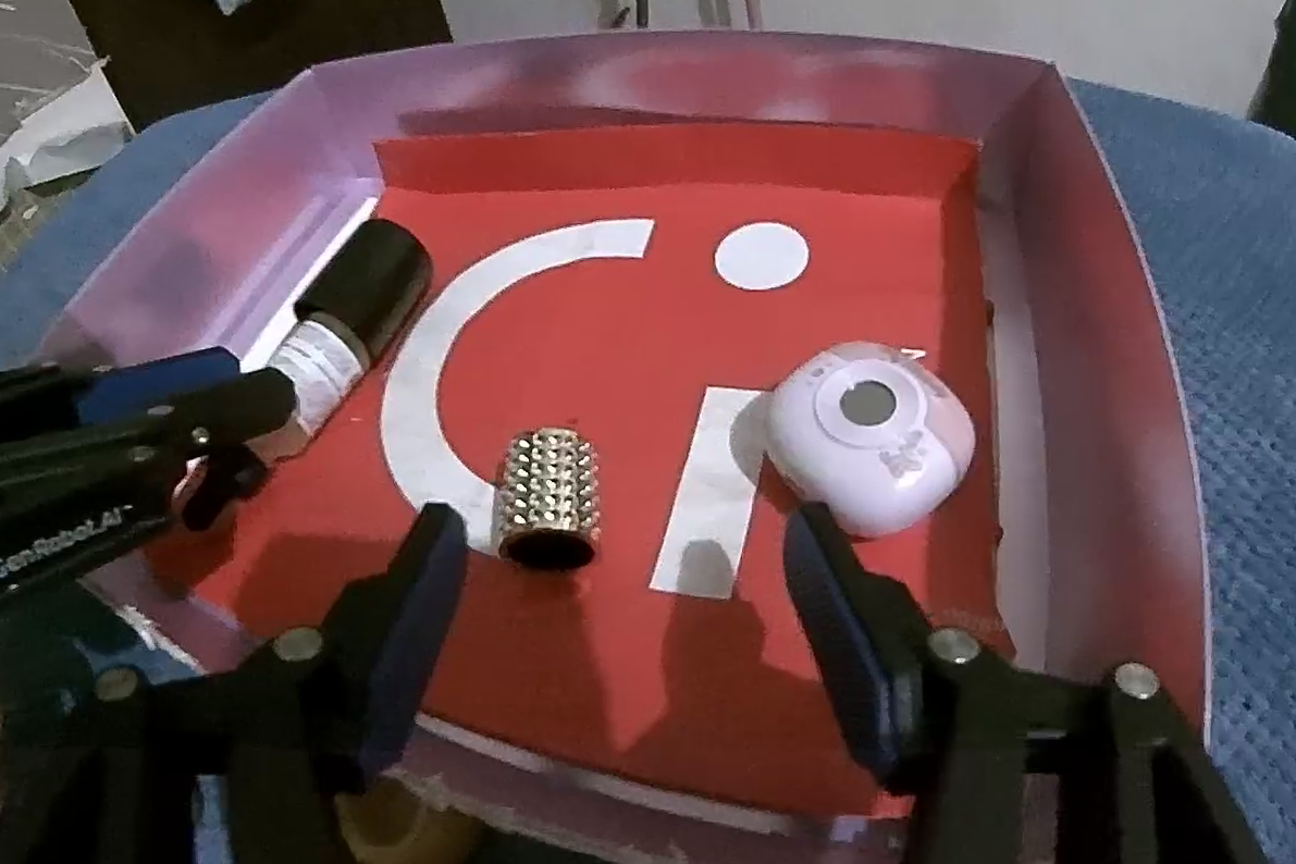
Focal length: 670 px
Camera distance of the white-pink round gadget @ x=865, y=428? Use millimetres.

146 mm.

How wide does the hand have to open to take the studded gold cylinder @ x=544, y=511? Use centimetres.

2.4 cm.

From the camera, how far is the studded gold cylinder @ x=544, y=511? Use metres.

0.150 m.

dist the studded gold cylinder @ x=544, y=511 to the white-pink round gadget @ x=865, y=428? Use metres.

0.076 m.

